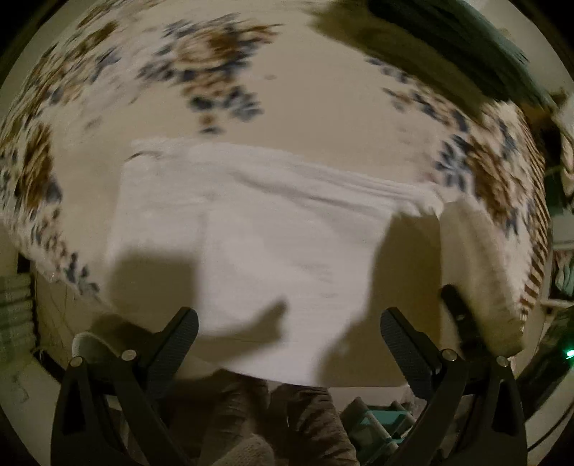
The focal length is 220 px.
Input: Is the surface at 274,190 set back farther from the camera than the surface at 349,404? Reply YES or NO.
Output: NO
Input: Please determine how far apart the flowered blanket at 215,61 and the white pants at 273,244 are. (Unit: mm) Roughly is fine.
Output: About 231 millimetres
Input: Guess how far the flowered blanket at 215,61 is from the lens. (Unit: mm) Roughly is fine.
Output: About 186 millimetres
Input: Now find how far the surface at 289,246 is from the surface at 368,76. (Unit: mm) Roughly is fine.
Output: About 245 millimetres
